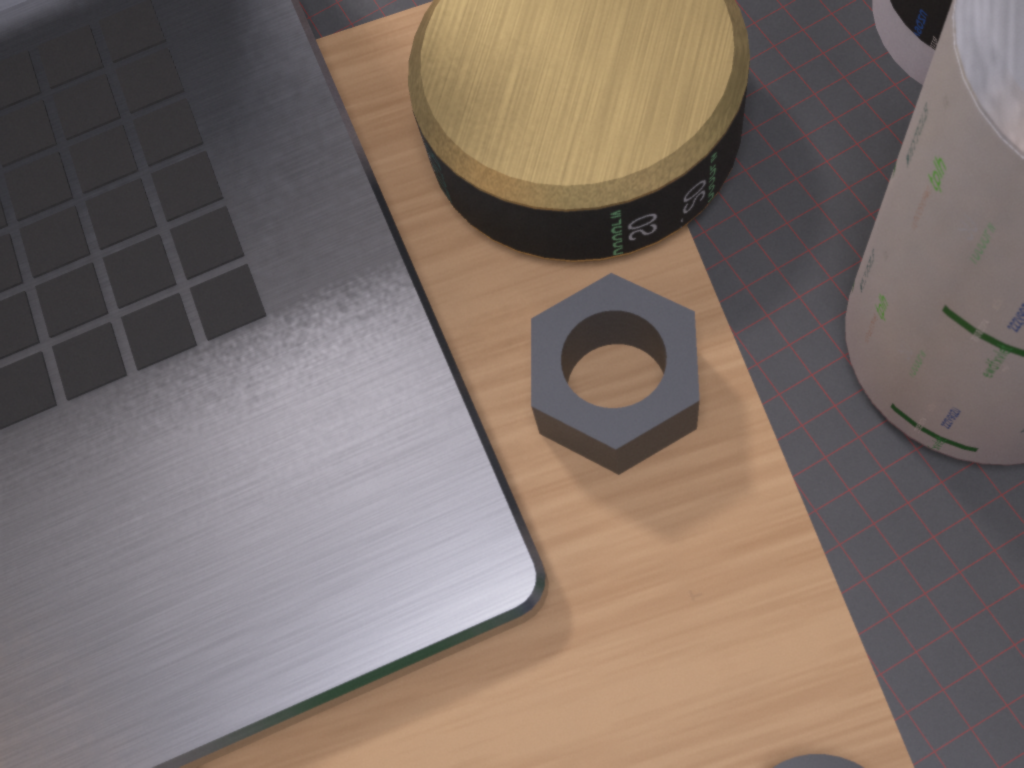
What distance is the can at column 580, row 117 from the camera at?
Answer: Depth: 0.277 m.
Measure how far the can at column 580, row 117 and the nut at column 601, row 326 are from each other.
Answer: About 0.050 m apart.
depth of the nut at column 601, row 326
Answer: The nut at column 601, row 326 sits about 0.281 m away.
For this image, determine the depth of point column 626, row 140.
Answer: It's 0.273 m away.
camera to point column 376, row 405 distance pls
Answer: About 0.281 m.
